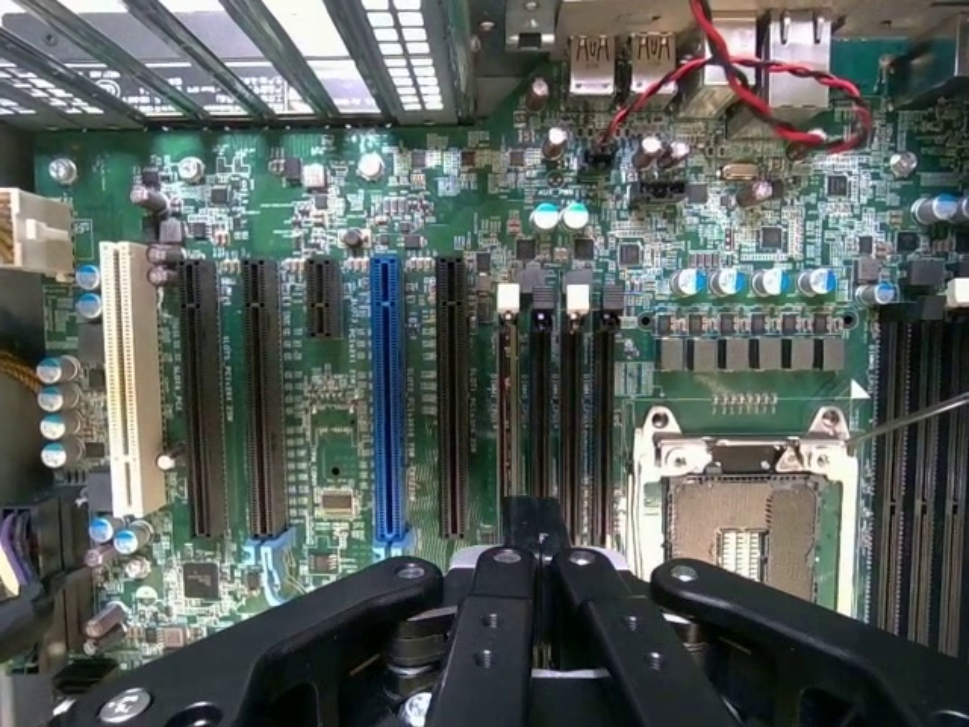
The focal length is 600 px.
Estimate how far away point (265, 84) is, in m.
0.16
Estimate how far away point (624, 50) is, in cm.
17.8
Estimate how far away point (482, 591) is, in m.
0.10
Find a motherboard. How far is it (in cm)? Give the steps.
Pixel: (341, 336)
Opposite edges: (71, 382), (877, 327)
Apparent size = √((877 − 71)² + (382 − 327)²) = 808 px
True size ≈ 26.6 cm
Depth = focal length × true size ÷ apparent size = 600 × 26.6 ÷ 808 = 19.8 cm
